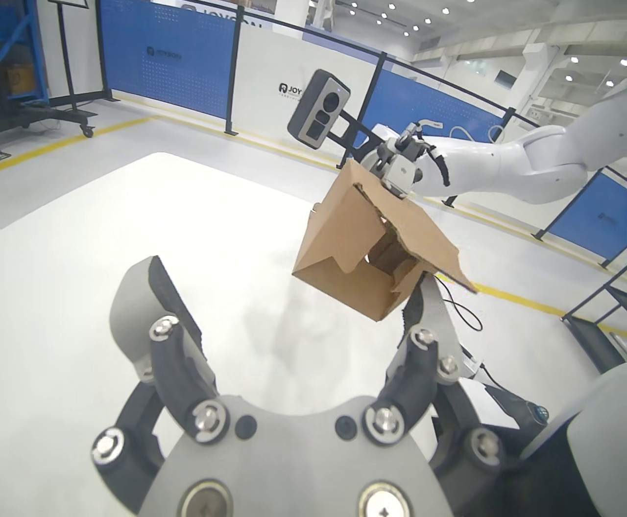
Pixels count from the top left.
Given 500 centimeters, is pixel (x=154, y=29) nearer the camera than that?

Yes

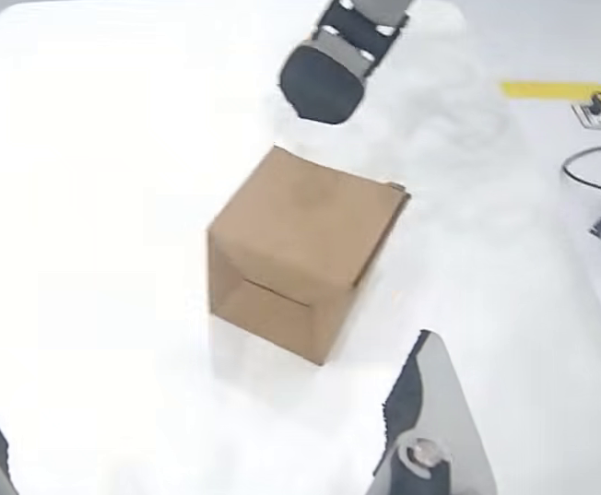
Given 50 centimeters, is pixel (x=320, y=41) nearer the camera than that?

Yes

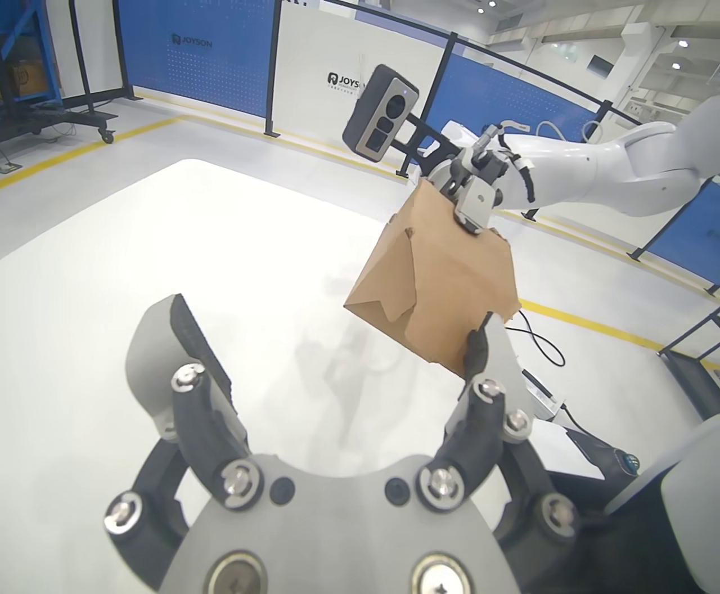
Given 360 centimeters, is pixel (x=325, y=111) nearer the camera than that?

Yes

